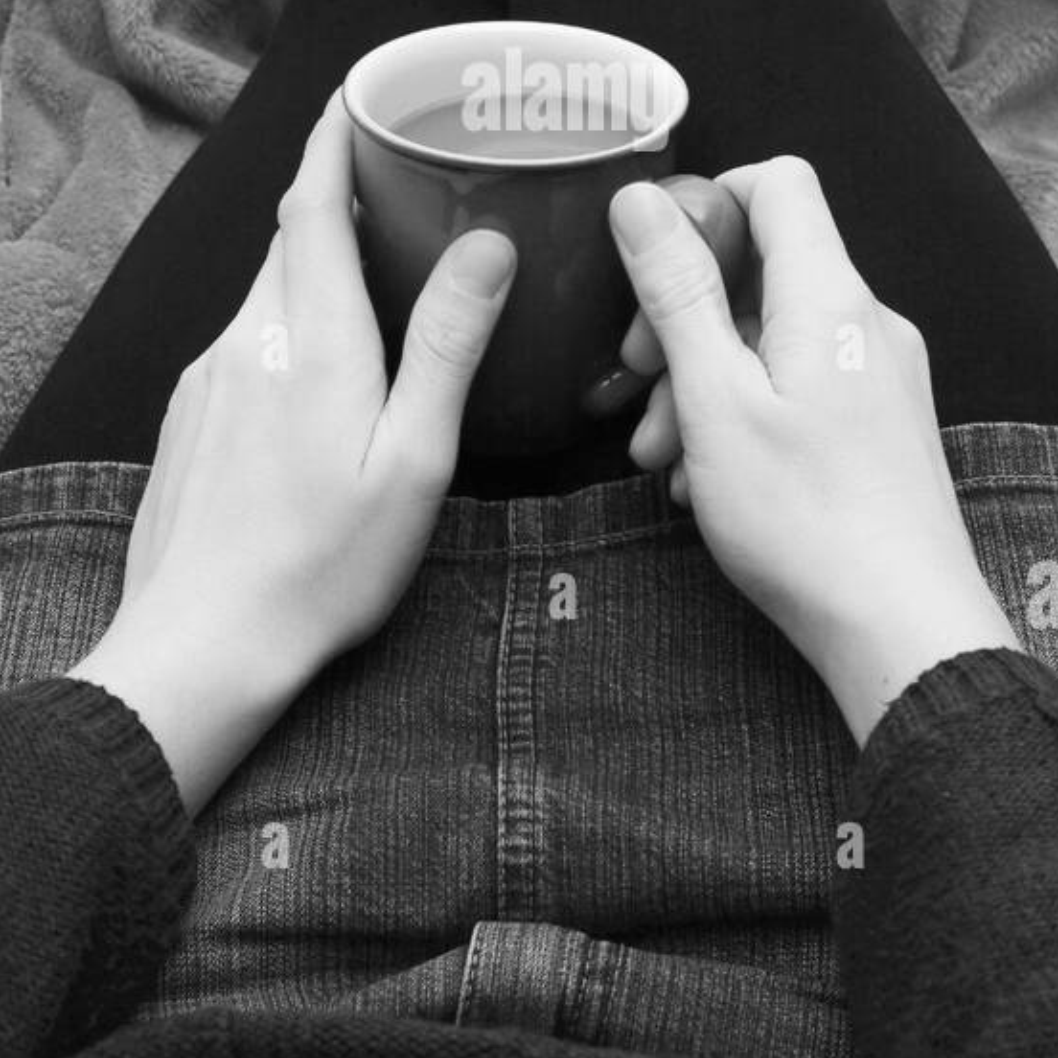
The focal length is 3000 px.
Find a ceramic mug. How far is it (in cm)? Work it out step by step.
Location: (514, 181)
Edge pixels: (499, 20), (535, 451)
Apparent span = √((535 − 499)² + (451 − 20)²) = 433 px
Physical span ≈ 10.4 cm
Distance from the camera = focal length × physical span ÷ apparent span = 3000 × 10.4 ÷ 433 = 72.1 cm
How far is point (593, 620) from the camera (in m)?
0.719
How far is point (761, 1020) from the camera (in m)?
0.678
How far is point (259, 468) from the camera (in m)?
0.700
